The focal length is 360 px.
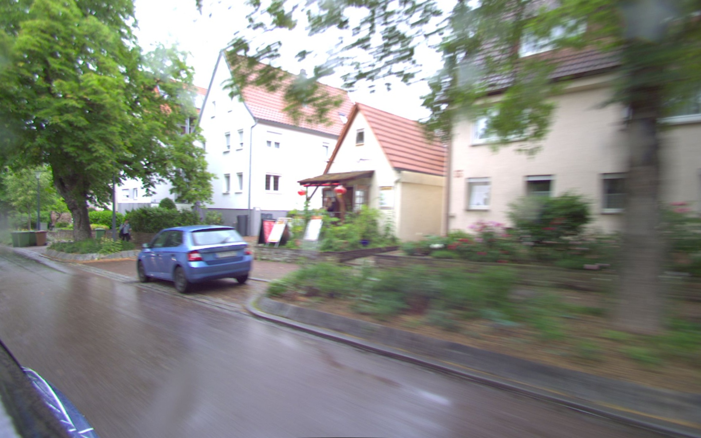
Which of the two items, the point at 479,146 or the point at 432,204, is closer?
the point at 479,146

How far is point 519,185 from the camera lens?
37.5ft

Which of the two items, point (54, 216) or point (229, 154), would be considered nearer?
point (229, 154)

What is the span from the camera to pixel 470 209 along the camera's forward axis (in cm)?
1263

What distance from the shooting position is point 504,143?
11765 millimetres

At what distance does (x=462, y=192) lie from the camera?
12.7 metres

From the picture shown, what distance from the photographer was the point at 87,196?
18687 millimetres

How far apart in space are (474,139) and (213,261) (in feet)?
30.3

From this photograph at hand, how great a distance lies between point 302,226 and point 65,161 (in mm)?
11077

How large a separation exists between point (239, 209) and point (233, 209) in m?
0.70

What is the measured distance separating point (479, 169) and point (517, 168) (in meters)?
1.22

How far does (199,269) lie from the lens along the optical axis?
7714mm

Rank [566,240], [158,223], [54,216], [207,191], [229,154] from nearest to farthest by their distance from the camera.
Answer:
[566,240], [207,191], [158,223], [229,154], [54,216]

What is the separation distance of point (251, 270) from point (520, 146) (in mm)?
8872

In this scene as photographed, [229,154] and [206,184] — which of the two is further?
[229,154]

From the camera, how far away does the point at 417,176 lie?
47.9 ft

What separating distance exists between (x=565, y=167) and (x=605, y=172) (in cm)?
97

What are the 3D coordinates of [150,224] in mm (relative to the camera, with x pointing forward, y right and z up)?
(20494, -10926, -380)

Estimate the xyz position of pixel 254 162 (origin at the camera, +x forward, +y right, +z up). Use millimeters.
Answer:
(20961, -5224, 3068)

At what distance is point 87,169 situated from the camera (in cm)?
1596

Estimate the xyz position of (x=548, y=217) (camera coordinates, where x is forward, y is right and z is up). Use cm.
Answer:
(810, 451, 0)

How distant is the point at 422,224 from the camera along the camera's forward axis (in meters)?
15.1

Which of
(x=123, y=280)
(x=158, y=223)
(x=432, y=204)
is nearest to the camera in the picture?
(x=123, y=280)
